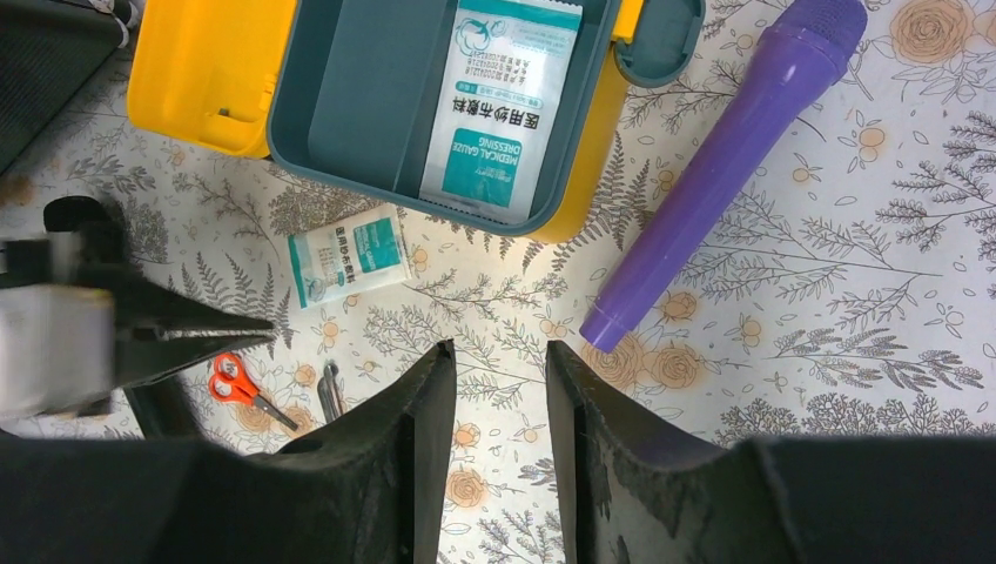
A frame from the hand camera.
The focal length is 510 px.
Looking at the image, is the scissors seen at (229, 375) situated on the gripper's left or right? Pretty sure it's left.
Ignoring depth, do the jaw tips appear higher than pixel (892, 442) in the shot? Yes.
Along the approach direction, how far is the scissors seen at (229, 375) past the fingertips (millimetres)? Looks like 132mm.
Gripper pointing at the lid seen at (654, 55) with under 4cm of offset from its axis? No.
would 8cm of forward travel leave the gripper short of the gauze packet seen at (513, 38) Yes.
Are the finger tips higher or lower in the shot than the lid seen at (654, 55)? The finger tips are lower in the shot.
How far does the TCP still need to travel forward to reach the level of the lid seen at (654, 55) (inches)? It's 5.6in.
